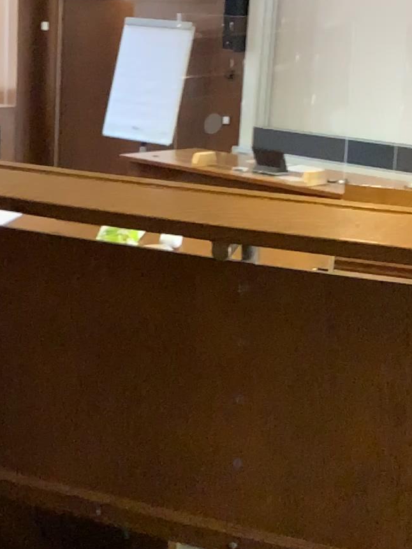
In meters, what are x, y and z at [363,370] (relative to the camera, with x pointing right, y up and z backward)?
(0.21, -0.13, -1.38)

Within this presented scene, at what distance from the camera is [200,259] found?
1380 mm

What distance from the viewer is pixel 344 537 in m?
1.47

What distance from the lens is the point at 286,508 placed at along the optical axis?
1485 millimetres

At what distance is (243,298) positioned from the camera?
140cm

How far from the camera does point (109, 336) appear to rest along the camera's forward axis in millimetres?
1493

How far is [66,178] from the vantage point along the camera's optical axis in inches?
53.6

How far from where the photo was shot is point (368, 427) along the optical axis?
4.62 feet

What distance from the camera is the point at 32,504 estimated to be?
163cm

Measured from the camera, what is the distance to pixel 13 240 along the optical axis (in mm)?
1479
